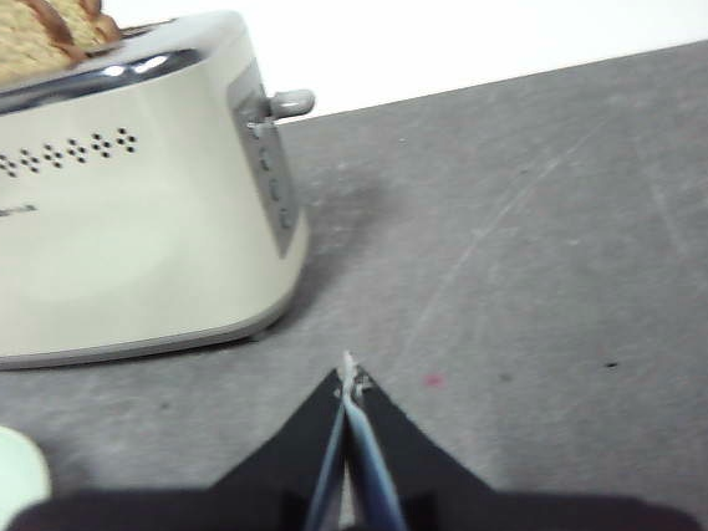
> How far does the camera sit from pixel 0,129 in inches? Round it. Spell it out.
eleven inches
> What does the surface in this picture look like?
It is a grey, mottled surface with some light scratches and small specks.
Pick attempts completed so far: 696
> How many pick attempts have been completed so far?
So far, 696 pick attempts have been completed.
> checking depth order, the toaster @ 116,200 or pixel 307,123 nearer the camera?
the toaster @ 116,200
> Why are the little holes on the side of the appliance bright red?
They aren't red; the little holes are dark.
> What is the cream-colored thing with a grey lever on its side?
A toaster.
